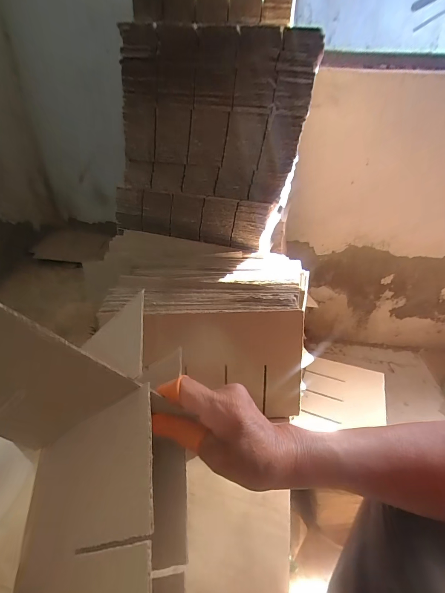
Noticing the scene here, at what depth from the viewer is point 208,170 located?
1.624 feet

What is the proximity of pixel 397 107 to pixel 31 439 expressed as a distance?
0.94 m

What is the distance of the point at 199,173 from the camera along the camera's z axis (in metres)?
0.50

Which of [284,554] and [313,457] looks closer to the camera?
[313,457]

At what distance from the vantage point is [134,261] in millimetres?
514

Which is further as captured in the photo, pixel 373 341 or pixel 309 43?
pixel 373 341

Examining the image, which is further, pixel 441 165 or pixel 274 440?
pixel 441 165

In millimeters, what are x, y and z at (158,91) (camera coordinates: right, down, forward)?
(-93, -295, 445)

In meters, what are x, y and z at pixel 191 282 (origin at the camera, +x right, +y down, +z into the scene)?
(-0.049, -0.021, 0.471)

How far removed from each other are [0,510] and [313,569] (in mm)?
554

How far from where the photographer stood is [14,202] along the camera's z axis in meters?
0.80

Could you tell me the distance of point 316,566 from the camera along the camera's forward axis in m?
0.57

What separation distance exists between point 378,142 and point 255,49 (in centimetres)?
50.5

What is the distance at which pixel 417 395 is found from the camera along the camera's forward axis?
916 mm

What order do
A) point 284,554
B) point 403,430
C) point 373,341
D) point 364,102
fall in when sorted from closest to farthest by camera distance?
point 403,430 < point 284,554 < point 364,102 < point 373,341

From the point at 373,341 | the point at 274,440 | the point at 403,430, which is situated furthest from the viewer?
the point at 373,341

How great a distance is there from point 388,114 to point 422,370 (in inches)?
29.86

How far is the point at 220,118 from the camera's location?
1.499ft

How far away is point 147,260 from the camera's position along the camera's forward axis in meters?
0.51

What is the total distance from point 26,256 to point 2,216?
11.0 centimetres

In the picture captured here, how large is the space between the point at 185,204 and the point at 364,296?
0.72 m

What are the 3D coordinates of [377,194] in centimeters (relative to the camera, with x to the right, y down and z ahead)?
(40.8, -26.8, 83.4)

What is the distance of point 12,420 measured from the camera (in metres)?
0.29
